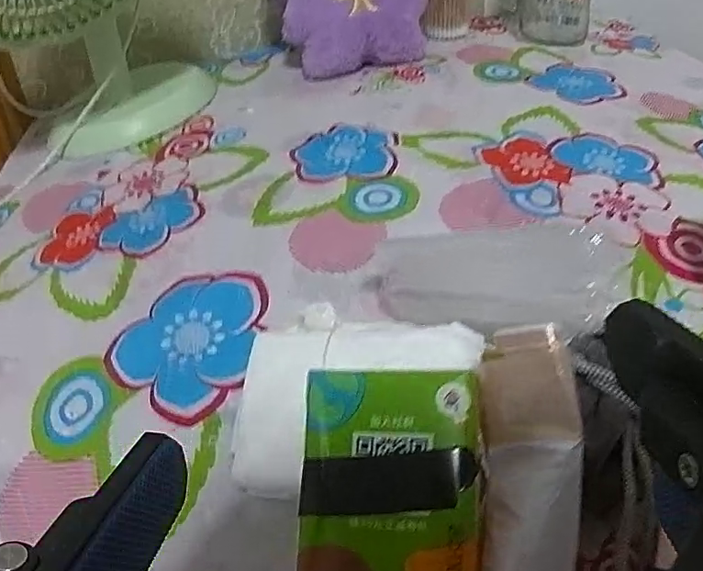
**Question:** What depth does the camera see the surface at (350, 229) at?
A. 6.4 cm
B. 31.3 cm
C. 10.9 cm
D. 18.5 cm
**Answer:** B

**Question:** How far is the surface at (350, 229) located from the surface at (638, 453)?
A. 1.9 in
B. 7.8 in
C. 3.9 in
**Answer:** B

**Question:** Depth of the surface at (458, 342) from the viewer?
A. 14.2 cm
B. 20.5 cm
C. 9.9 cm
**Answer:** B

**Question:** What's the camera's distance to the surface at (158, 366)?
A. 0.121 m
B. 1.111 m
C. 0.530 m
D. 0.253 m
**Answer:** D

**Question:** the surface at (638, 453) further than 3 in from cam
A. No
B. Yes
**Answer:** B

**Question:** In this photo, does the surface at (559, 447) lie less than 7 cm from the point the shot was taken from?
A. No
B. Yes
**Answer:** A

